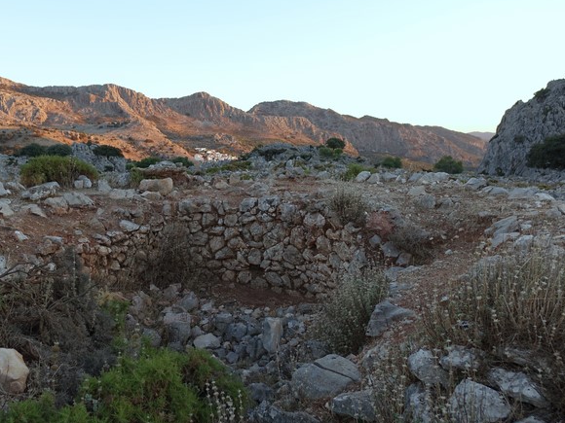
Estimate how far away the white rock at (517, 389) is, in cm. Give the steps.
Opposite edges: (488, 374), (545, 398)
Actual size ≈ 30.9 cm
Size in pixels = √((545 - 488)² + (398 - 374)²) = 62 px
Focal length ≈ 460 px
Depth = focal length · actual size / size in pixels = 460 · 30.9 / 62 = 229.3 cm
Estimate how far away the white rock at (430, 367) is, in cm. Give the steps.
Opposite edges: (419, 349), (444, 385)
Actual size ≈ 25.9 cm
Size in pixels = √((444 - 419)² + (385 - 349)²) = 44 px
Depth = focal length · actual size / size in pixels = 460 · 25.9 / 44 = 270.8 cm
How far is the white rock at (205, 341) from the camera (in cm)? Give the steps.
Opposite edges: (192, 342), (220, 341)
Actual size ≈ 34.0 cm
Size in pixels = √((220 - 192)² + (342 - 341)²) = 28 px
Depth = focal length · actual size / size in pixels = 460 · 34.0 / 28 = 558.6 cm
